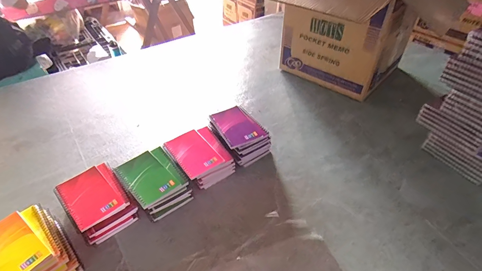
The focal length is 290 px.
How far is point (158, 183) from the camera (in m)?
0.564
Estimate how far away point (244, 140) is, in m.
0.646
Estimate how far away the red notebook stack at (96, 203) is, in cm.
55.4
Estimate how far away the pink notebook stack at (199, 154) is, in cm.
63.6
